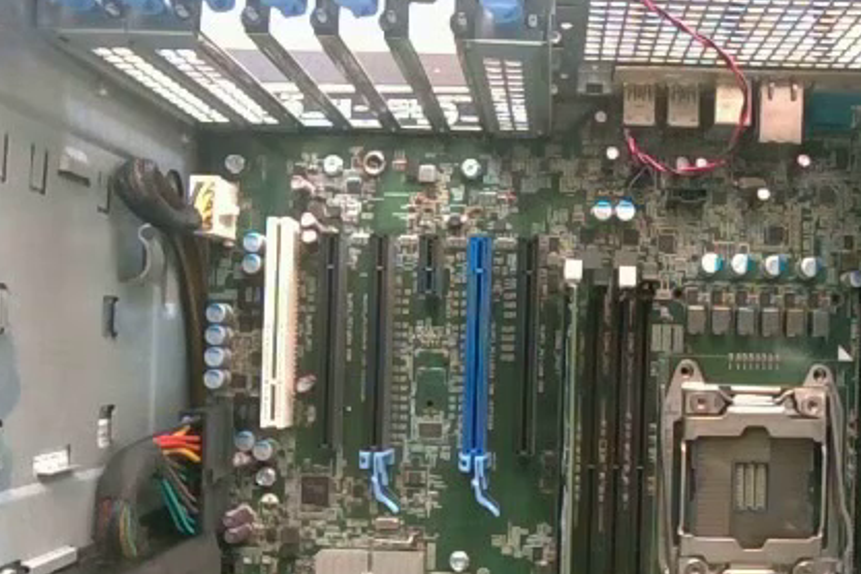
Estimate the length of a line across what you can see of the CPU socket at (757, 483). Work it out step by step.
True size ~ 7.5 cm
Opposite edges: (662, 482), (839, 485)
Size in the image = sqrt((839 - 662)**2 + (485 - 482)**2) = 177 px
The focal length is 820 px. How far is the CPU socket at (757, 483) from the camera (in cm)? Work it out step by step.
Depth = focal length * true size / size in the image = 820 * 7.5 / 177 = 34.7 cm
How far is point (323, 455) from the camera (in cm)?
34.5
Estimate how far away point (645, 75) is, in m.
0.318
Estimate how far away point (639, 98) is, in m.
0.329
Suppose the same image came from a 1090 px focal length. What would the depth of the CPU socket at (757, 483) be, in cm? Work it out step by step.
Depth = focal length * true size / size in the image = 1090 * 7.5 / 177 = 46.2 cm
